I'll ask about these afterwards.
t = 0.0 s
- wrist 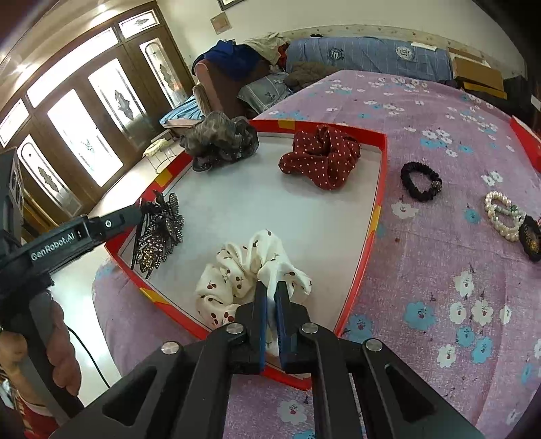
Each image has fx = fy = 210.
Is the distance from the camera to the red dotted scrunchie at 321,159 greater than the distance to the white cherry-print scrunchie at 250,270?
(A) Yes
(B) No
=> A
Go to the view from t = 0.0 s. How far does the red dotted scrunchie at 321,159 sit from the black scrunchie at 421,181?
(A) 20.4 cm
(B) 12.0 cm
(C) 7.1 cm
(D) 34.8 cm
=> B
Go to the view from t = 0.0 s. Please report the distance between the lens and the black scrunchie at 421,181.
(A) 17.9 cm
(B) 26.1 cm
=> A
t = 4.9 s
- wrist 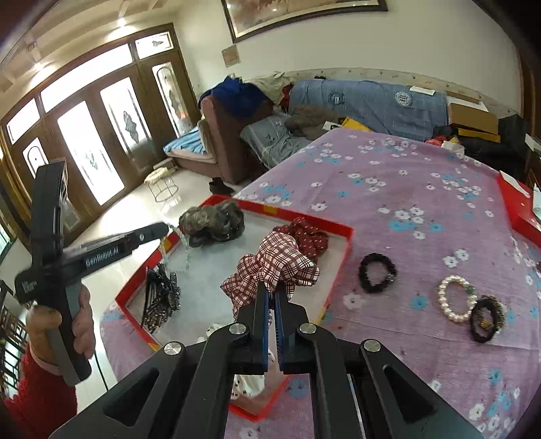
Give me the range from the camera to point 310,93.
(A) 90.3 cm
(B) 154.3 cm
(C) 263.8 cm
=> B
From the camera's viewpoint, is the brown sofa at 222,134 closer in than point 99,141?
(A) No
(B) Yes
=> B
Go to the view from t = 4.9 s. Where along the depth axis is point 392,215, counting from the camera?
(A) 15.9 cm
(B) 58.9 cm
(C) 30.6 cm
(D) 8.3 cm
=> C
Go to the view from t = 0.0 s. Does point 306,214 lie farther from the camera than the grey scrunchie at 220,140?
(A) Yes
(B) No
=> B
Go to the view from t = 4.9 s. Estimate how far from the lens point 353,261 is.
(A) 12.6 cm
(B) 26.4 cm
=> B
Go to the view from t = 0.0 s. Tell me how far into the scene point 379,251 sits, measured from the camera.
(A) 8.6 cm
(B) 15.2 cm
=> B
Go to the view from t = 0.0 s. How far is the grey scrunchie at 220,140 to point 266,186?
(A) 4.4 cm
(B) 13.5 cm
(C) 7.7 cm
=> C
